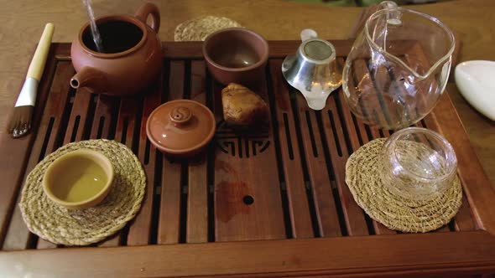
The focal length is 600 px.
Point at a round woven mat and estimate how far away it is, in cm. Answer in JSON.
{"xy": [88, 218], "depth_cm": 55.2}
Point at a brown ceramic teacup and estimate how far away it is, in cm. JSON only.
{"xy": [236, 55], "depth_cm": 68.7}
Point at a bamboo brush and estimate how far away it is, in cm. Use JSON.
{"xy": [30, 87], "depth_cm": 63.8}
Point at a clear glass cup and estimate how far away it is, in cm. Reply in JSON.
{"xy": [417, 163], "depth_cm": 60.9}
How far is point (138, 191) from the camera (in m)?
0.572
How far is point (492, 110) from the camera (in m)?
0.693
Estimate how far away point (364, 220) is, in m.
0.568
